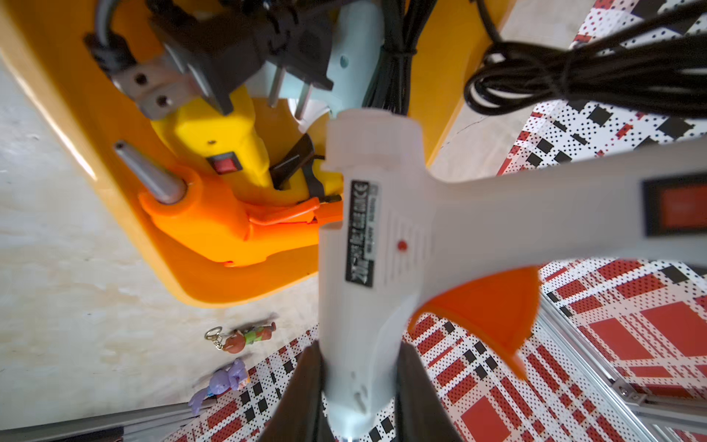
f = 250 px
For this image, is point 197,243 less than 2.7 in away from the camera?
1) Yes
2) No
2)
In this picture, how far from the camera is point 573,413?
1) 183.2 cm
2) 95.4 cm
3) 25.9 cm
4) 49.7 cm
4)
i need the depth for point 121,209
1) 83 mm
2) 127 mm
1)
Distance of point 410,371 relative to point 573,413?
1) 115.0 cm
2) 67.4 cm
2)
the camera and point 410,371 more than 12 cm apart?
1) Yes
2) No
2)
